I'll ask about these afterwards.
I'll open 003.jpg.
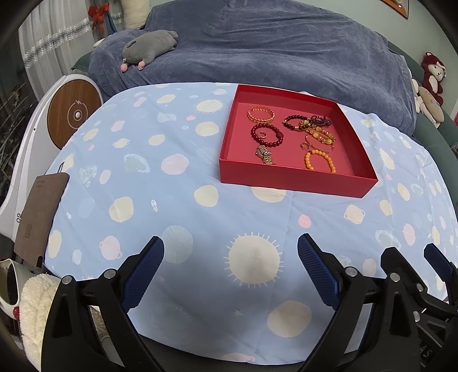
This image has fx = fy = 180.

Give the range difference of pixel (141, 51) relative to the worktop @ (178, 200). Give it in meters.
0.496 m
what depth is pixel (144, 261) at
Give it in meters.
0.075 m
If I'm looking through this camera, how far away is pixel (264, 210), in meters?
0.227 m
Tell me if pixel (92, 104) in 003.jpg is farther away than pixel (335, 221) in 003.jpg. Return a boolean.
True
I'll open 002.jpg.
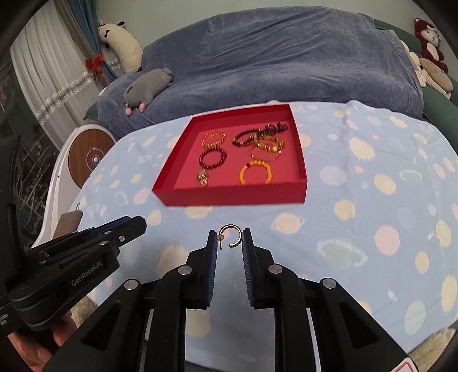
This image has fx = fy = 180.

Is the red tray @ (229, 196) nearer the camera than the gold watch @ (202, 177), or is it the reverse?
The red tray
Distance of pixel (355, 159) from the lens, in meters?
0.264 m
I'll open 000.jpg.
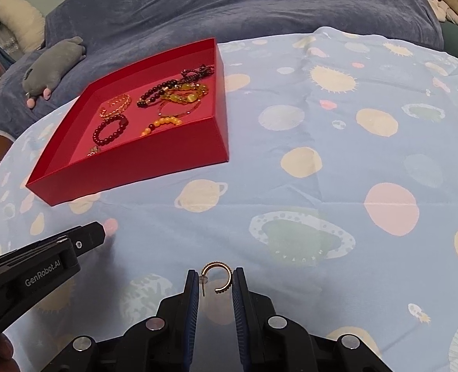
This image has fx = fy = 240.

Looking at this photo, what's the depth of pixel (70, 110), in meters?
0.310 m
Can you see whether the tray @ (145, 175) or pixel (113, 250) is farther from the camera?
The tray @ (145, 175)
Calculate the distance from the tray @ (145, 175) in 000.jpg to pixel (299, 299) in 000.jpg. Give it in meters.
0.172 m
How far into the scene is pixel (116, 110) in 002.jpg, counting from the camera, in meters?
0.981 m
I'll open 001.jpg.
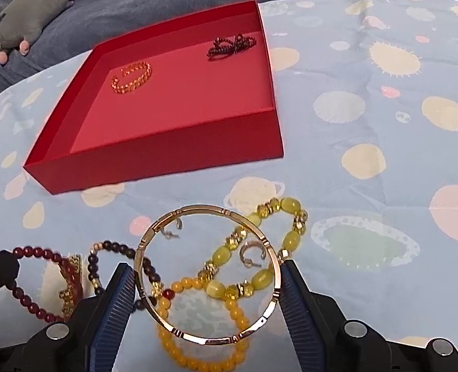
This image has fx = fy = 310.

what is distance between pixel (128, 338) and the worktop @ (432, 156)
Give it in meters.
0.260 m
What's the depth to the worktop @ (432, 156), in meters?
0.208 m
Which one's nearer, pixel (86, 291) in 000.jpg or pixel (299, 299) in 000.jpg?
Pixel (299, 299) in 000.jpg
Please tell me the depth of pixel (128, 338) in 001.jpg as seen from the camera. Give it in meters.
0.185 m
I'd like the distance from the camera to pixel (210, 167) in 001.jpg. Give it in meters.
0.254 m
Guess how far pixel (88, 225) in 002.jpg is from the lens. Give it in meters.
0.349 m
